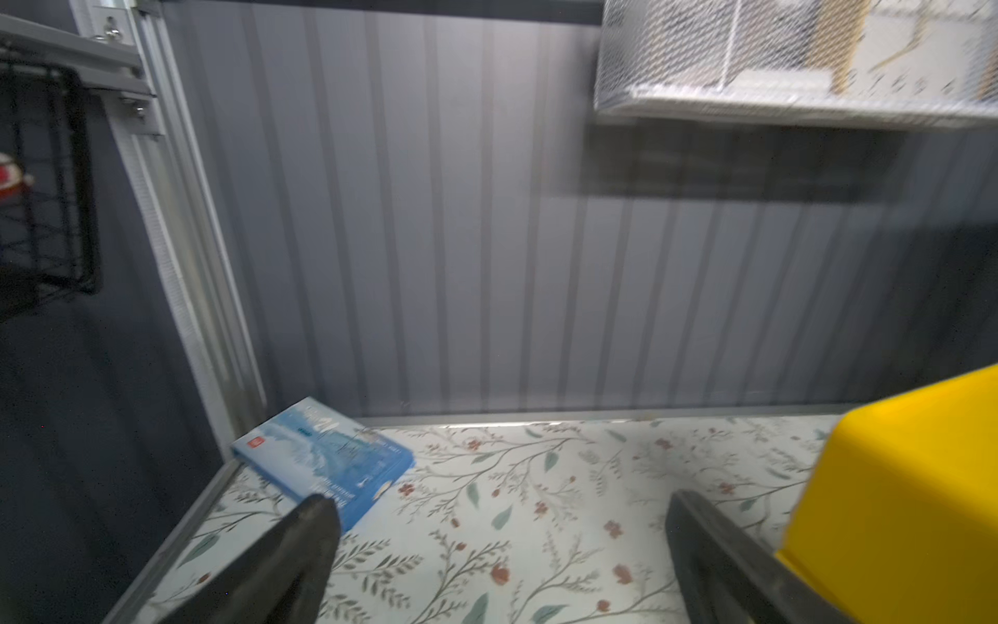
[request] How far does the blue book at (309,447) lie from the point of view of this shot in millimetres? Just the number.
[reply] 395
